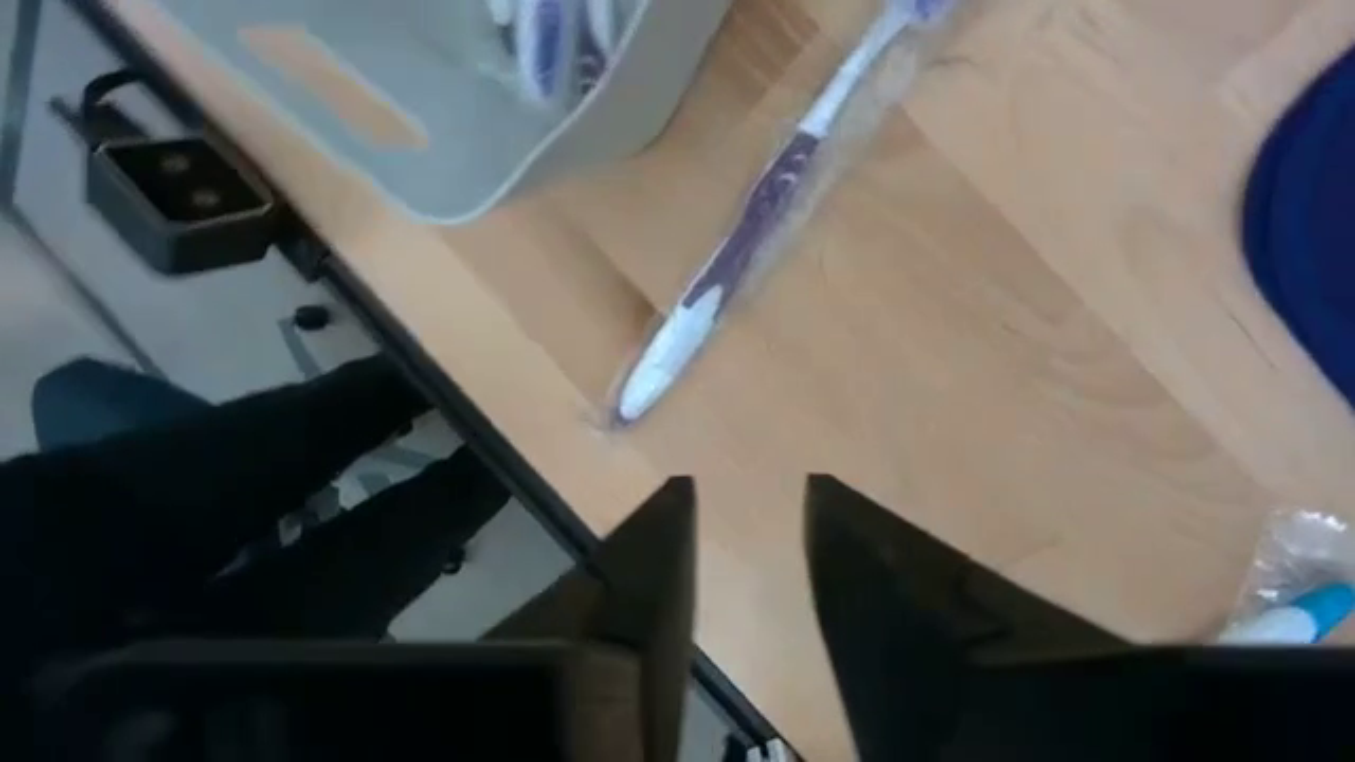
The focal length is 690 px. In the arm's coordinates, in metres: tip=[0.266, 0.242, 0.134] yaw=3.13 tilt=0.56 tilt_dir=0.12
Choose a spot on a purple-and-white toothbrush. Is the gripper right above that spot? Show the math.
Purple-and-white toothbrush: pixel (739, 242)
Going straight down, the gripper lands at: (925, 310)
Gap right in the image ≈ -0.056 m
Gap up in the image ≈ 0.014 m
Image right, in the arm's axes = (cos(yaw), sin(yaw)) = (cos(3.13), sin(3.13)) = (-1.000, 0.012)
Image up, in the arm's axes = (-sin(yaw), cos(yaw)) = (-0.012, -1.000)
Move = gap right · image right + gap up · image up = -0.056 · (-1.000, 0.012) + 0.014 · (-0.012, -1.000) = (0.056, -0.015) m
Target = tip + move = (0.266, 0.242) + (0.056, -0.015) = (0.322, 0.227) m
Length of the move = √(0.056² + (-0.015)²) = 0.058 m
Lined up (within 0.02 m)? 0.058 ≥ 0.02, so no
